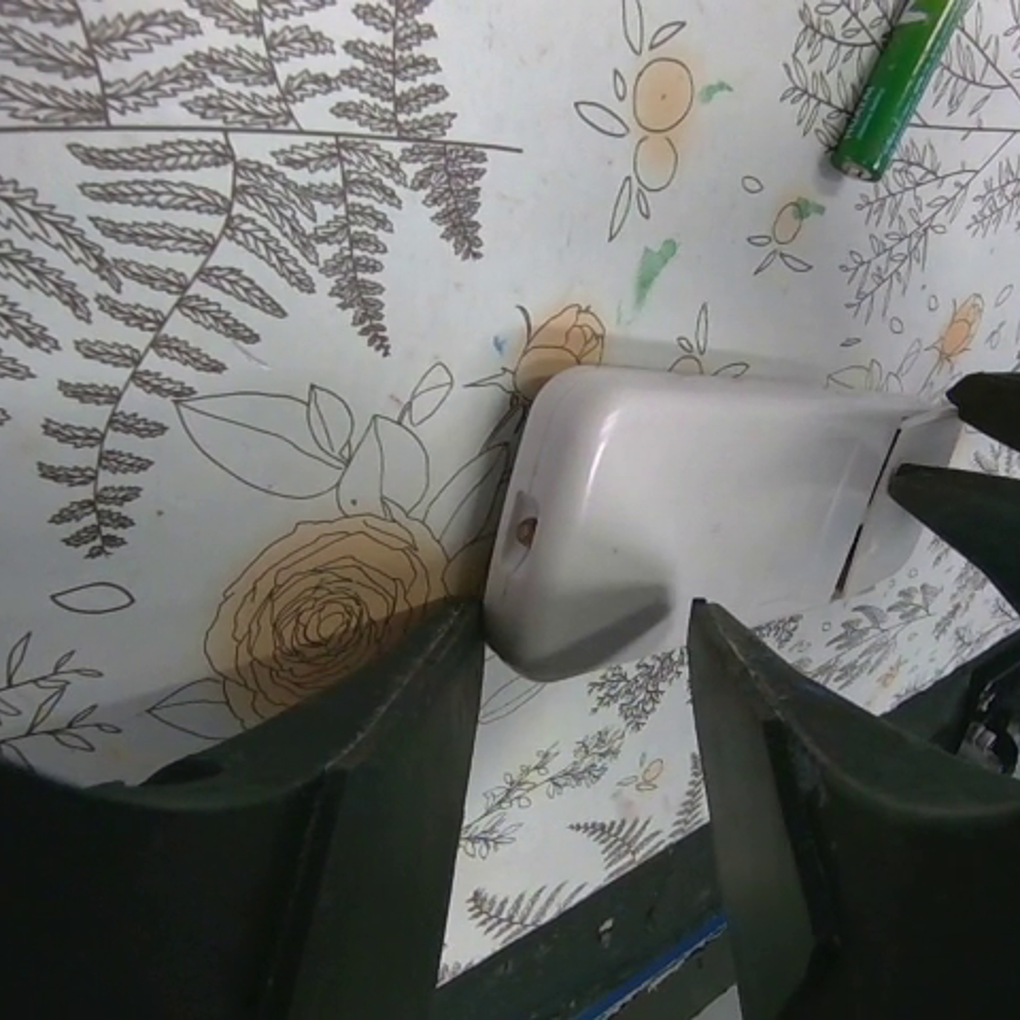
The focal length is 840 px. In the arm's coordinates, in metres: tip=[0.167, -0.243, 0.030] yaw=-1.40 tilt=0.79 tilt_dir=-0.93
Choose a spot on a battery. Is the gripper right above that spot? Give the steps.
Battery: at (885, 115)
Going straight down, the gripper lands at: (583, 618)
Error right in the image ≈ 0.077 m
Error up in the image ≈ 0.077 m
Image right, in the arm's axes = (cos(yaw), sin(yaw)) = (cos(-1.40), sin(-1.40)) = (0.170, -0.985)
Image up, in the arm's axes = (-sin(yaw), cos(yaw)) = (0.985, 0.170)
Move = error right * image right + error up * image up = 0.077 * (0.170, -0.985) + 0.077 * (0.985, 0.170) = (0.089, -0.063) m
Goal = tip + move = (0.167, -0.243) + (0.089, -0.063) = (0.256, -0.306) m
Length of the move = sqrt(0.089^2 + (-0.063)^2) = 0.109 m
Lined up (within 0.02 m)? 0.109 >= 0.02, so no
